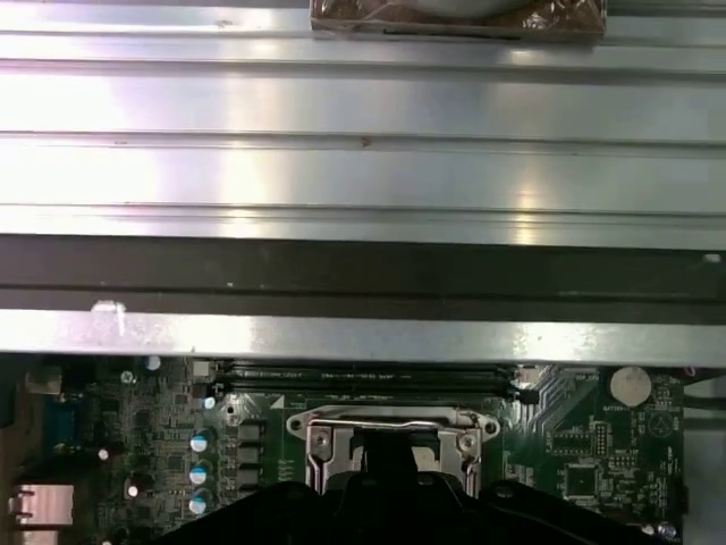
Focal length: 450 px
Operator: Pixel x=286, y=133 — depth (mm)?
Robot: Pixel x=286, y=133 sits about 246 mm away.
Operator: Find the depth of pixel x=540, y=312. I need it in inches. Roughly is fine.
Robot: I'd estimate 3 in.
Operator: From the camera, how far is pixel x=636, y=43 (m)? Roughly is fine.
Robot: It's about 0.25 m away.
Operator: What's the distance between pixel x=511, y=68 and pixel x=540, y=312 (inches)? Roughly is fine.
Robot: Around 9 in, point to point.
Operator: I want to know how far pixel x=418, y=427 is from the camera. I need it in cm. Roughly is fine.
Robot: Roughly 21 cm.
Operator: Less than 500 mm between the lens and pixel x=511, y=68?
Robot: Yes
